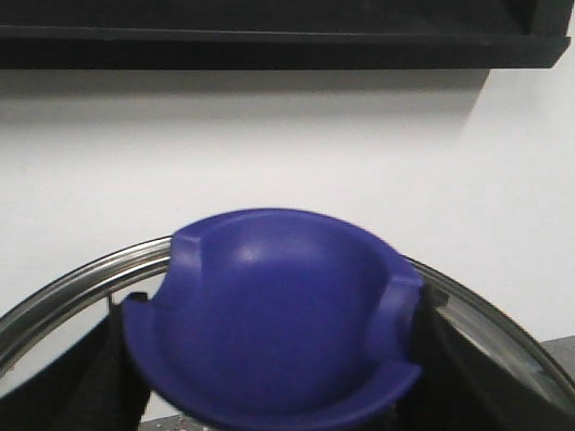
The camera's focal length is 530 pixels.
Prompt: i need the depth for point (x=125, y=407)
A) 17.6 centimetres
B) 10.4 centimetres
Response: B)

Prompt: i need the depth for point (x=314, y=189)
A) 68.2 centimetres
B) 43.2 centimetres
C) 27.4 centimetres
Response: B)

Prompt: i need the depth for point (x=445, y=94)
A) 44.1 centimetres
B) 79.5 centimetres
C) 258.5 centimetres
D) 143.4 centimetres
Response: A)

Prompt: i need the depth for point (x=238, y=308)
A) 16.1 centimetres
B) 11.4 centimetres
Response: B)

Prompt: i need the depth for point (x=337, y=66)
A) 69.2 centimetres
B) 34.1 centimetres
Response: B)

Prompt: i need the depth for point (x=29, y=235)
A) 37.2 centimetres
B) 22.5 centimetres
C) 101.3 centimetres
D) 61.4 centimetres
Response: A)

